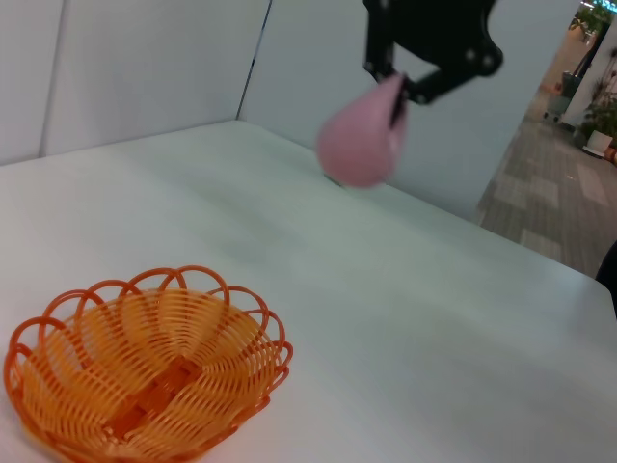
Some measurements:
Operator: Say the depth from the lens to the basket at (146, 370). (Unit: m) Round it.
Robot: Close to 0.34 m.
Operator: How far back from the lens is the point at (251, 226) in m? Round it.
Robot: 0.58 m.
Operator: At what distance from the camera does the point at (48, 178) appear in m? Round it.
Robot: Looks like 0.53 m.
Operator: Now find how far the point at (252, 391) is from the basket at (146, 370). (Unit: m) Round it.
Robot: Just about 0.06 m.
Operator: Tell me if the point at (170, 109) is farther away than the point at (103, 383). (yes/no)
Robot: yes
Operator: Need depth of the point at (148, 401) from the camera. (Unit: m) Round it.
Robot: It's about 0.32 m away.
